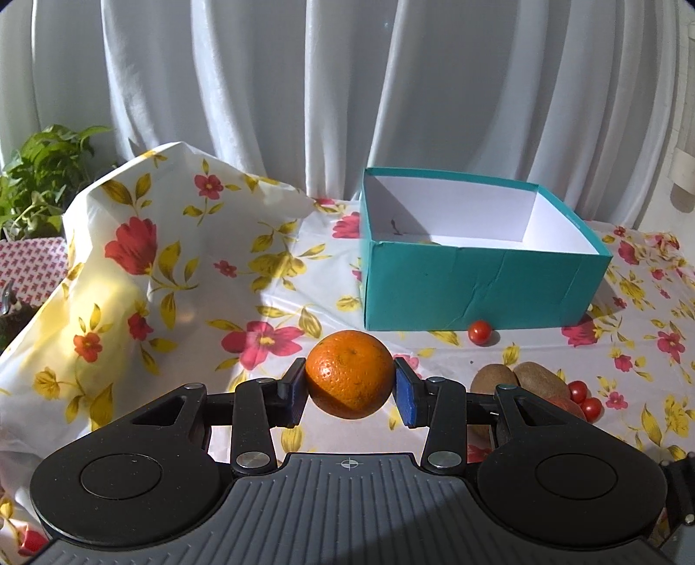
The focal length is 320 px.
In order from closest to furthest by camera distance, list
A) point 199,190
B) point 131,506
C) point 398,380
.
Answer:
point 131,506 → point 398,380 → point 199,190

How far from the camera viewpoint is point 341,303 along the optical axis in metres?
0.375

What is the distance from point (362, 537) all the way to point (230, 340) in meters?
0.313

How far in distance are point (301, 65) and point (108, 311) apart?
0.454 m

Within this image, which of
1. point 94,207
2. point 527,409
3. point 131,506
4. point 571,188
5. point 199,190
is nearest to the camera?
point 131,506

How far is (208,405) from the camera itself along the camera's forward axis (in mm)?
89

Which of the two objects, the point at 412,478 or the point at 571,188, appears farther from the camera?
the point at 571,188

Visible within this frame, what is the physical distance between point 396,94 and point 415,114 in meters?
0.057

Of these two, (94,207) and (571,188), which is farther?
(571,188)

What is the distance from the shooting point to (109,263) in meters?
0.256

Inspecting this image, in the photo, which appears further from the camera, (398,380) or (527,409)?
(398,380)

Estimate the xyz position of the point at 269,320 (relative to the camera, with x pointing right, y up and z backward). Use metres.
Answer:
(-0.087, -0.036, -0.352)

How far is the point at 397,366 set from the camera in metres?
0.131

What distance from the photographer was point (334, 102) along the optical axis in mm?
444

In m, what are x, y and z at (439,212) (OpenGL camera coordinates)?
(0.140, 0.115, -0.474)

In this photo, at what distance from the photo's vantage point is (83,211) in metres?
0.226

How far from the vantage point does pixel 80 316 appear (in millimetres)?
225

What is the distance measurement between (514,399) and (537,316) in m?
0.293

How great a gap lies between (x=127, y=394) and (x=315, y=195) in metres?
0.439

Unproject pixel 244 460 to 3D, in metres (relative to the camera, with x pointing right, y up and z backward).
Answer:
(-0.022, -0.037, -0.060)

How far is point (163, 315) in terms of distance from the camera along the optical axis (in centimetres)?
31.9

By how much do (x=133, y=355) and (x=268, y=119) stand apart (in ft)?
1.420

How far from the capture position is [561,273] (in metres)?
0.290
